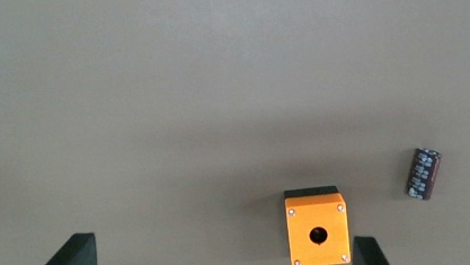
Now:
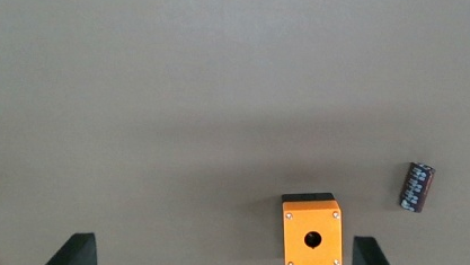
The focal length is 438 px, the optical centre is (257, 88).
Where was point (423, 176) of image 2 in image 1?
[429, 162]
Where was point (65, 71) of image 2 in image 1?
[52, 78]
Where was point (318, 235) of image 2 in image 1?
[323, 230]
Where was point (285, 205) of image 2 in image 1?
[288, 202]
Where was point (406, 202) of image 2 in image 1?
[413, 190]
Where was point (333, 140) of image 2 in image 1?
[332, 131]
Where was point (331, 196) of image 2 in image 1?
[335, 189]
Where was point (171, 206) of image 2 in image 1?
[171, 210]
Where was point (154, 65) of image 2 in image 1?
[143, 66]
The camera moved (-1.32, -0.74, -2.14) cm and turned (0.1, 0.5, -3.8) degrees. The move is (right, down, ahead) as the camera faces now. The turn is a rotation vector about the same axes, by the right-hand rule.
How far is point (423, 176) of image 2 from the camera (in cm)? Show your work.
Match in image 1: (429, 162)
Lens distortion: small
Corrected for the turn = (429, 162) rotated by (-0.1, -0.5, 3.8) degrees = (419, 174)
Shift in x = 419 - 423 = -4 px, too small to triangulate
Depth ~ 57.7 cm
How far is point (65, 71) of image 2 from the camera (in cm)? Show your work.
Match in image 1: (52, 78)
Lens distortion: small
Corrected for the turn = (52, 78) rotated by (-0.1, -0.5, 3.8) degrees = (48, 65)
Shift in x = 48 - 65 = -17 px
Pixels from centre = 48 - 257 = -209 px
Depth = (focal length * move right - pixels from centre * move ahead) / shift = (438 * (-1.32) - (-209) * (-2.14)) / (-17) = (-578.16 - 447.26) / (-17) = -1025.42 / (-17) = 60.3 cm
